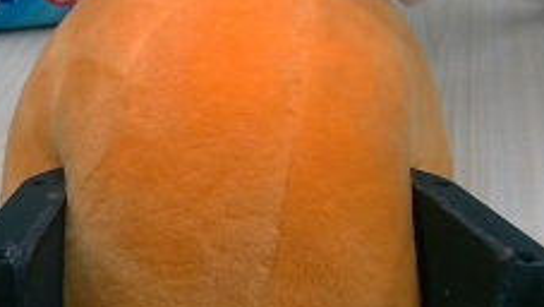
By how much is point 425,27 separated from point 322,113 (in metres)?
0.239

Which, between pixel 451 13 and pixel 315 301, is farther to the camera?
pixel 451 13

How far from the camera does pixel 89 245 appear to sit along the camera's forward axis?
0.245ft

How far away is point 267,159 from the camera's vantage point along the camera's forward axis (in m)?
0.074

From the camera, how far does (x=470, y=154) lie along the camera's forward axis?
0.232 metres

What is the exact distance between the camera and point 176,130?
0.241 feet

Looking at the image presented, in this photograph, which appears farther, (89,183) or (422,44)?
(422,44)

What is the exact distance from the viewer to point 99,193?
0.075 meters

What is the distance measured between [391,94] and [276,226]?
0.105 ft

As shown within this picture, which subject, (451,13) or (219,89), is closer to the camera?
(219,89)

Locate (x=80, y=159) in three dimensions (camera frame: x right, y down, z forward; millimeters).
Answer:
(-30, 1, 77)

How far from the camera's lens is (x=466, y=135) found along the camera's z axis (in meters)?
0.240

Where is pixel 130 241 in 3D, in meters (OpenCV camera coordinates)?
(-0.020, 0.013, 0.073)

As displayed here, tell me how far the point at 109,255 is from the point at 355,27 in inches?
2.14

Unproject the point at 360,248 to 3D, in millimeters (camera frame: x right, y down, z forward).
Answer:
(12, 13, 75)

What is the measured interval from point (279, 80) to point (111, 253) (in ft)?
0.116

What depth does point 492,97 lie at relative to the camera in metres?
0.258

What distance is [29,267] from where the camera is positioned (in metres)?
0.061

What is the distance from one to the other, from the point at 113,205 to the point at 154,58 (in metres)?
0.023

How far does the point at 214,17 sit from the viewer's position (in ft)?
0.265

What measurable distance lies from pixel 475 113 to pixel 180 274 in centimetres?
20.8
